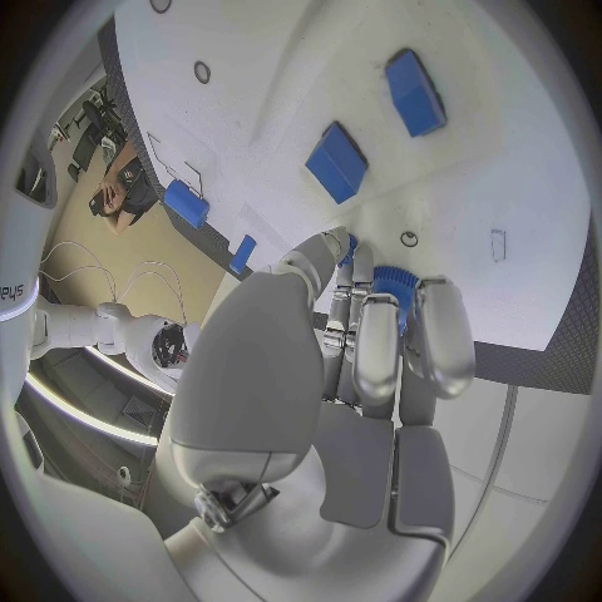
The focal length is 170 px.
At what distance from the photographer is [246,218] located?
6.28 inches

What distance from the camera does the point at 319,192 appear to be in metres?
0.097

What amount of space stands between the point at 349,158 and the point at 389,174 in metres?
0.020

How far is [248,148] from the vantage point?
0.094 meters

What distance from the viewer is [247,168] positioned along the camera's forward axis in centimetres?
11.1

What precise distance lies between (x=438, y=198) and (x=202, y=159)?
0.163 m

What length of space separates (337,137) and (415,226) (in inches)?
2.29

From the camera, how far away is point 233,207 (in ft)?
0.572

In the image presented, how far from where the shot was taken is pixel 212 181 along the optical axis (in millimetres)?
142

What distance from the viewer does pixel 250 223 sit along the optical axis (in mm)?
163

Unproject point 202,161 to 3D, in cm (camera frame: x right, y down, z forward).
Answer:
(-8.3, -9.3, 10.8)

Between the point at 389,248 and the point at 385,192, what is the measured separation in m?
0.043

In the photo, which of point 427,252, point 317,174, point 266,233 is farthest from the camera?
point 266,233

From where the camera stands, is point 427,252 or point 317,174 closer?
point 317,174

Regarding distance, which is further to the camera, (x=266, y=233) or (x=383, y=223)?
(x=266, y=233)

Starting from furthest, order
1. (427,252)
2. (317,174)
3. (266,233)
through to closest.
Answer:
(266,233) > (427,252) > (317,174)

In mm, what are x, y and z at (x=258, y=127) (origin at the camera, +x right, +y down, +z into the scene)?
(-25, -79, 76)

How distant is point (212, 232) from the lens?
33.4cm

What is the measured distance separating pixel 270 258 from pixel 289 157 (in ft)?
0.439

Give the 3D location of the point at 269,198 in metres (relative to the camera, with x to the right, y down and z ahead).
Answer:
(-0.029, -0.069, 0.130)

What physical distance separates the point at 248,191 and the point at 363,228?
10.0cm

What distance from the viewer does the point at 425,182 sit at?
0.192 feet

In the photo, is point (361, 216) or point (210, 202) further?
point (210, 202)
